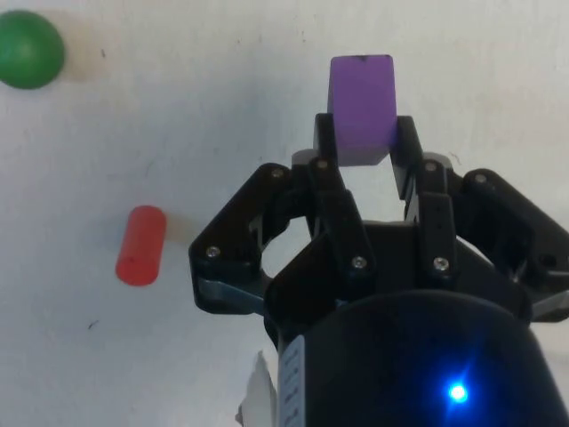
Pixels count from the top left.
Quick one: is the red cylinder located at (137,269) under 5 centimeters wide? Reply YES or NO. YES
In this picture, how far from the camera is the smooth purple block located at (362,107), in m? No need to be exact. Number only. 0.21
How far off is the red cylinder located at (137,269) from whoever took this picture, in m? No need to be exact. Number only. 0.37
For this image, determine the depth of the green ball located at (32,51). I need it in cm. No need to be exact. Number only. 31
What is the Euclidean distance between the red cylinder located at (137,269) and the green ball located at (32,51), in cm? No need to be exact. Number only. 15
